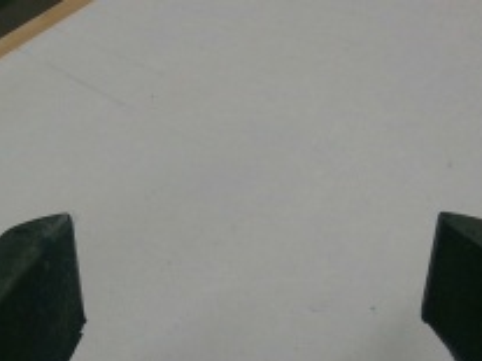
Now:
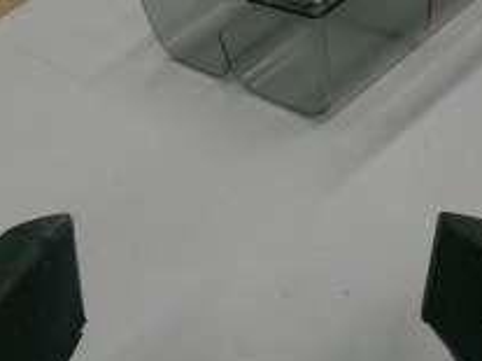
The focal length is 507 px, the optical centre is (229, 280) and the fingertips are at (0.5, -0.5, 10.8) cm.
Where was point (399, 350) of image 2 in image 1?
out of view
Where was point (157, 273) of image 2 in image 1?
[184, 285]
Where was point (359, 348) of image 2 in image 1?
out of view
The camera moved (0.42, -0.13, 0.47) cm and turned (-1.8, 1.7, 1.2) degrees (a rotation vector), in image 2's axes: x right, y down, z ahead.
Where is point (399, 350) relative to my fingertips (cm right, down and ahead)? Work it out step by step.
Match in image 1: out of view, so can't triangulate
Estimated depth: about 13.9 cm
Right of the camera = (x - centre x) * depth / focal length = (399 - 229) * 13.9 / 507 = 4.7 cm
Down from the camera = (y - centre y) * depth / focal length = (350 - 280) * 13.9 / 507 = 1.9 cm
Offset = (right, down, depth) - fingertips = (4.7, 1.9, 13.9) - (0.5, -0.5, 10.8) = (4.2, 2.4, 3.1) cm
Would closing now pinch that exact spot? no
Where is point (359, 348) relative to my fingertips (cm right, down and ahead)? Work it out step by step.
Match in image 1: out of view, so can't triangulate
Estimated depth: about 14.2 cm
Right of the camera = (x - centre x) * depth / focal length = (359 - 229) * 14.2 / 507 = 3.6 cm
Down from the camera = (y - centre y) * depth / focal length = (348 - 280) * 14.2 / 507 = 1.9 cm
Offset = (right, down, depth) - fingertips = (3.6, 1.9, 14.2) - (0.5, -0.5, 10.8) = (3.1, 2.4, 3.4) cm
Would closing now pinch that exact spot? no
